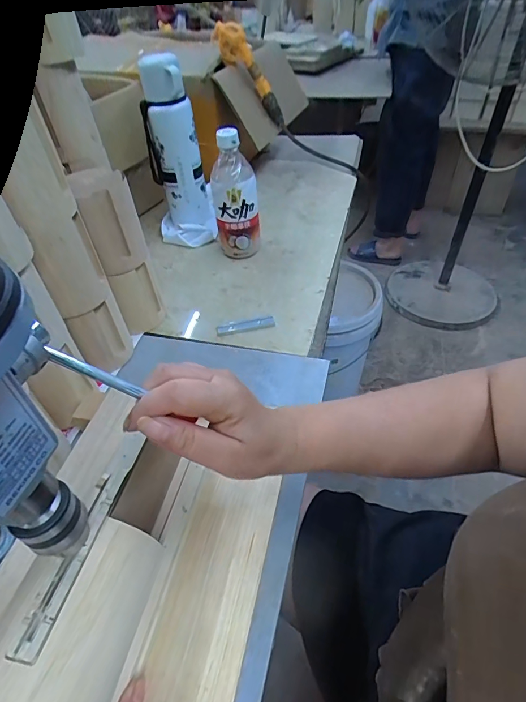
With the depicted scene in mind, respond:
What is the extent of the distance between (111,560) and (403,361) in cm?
127.9

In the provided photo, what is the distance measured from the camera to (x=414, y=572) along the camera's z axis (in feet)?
1.293

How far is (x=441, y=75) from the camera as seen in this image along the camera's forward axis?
111.3 cm

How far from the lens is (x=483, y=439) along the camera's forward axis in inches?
11.76

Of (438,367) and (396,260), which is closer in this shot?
(438,367)

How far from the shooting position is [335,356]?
108.8 cm

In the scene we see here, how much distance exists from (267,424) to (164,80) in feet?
1.872

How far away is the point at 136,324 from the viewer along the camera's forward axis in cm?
55.0

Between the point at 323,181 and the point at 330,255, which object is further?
the point at 323,181

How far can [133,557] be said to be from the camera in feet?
0.868

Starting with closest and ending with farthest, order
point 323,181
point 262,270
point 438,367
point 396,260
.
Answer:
1. point 262,270
2. point 323,181
3. point 438,367
4. point 396,260

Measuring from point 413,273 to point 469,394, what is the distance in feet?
4.833

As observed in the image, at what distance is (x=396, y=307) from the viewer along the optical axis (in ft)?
5.194

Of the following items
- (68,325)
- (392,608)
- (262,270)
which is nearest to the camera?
(392,608)

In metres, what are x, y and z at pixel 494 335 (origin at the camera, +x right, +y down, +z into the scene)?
(0.830, -0.056, 1.450)

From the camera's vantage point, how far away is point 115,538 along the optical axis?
26.1 centimetres

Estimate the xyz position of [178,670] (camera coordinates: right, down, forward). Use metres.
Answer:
(-0.057, 0.216, 0.274)

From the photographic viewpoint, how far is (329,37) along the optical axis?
6.420 feet

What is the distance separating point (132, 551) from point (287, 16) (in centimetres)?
253.0

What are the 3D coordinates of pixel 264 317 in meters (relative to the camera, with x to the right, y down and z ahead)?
(0.002, -0.047, 0.566)

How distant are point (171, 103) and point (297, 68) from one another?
121.6 cm

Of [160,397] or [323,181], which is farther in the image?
[323,181]

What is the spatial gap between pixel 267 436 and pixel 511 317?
1.597 metres
